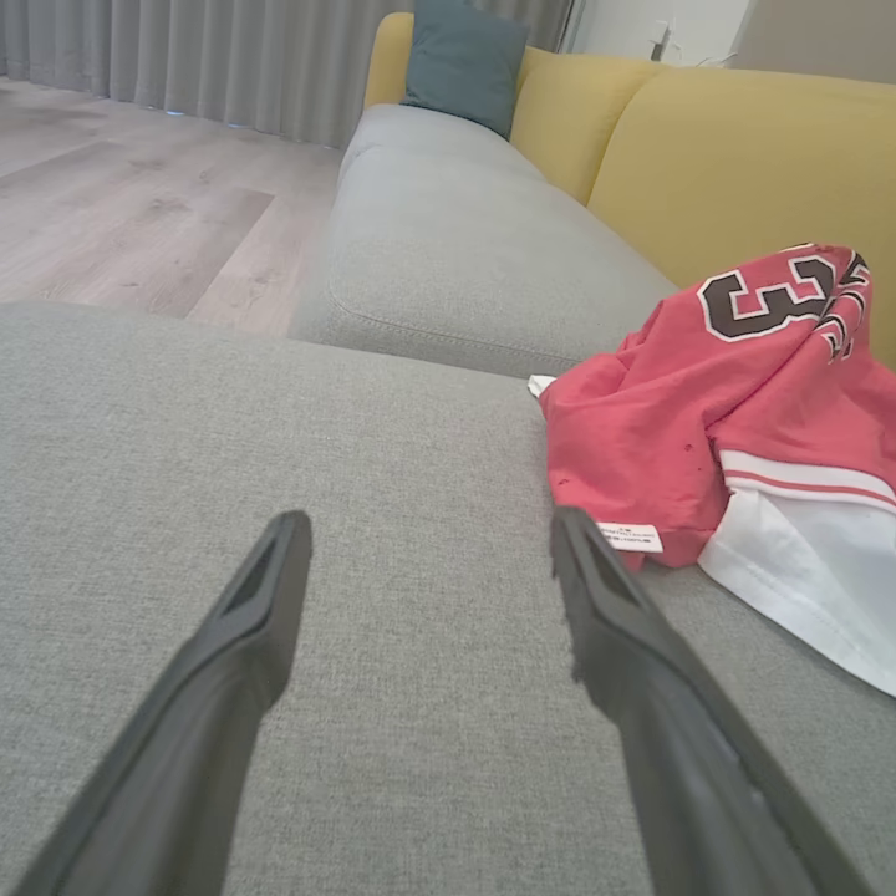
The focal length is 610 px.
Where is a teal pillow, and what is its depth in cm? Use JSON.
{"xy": [468, 45], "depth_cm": 236.6}
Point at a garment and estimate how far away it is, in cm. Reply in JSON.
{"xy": [744, 439], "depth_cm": 29.0}
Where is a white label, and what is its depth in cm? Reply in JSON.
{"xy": [640, 543], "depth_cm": 24.5}
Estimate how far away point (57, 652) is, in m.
0.195
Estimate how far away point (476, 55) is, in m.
2.376
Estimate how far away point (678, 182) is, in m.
1.103
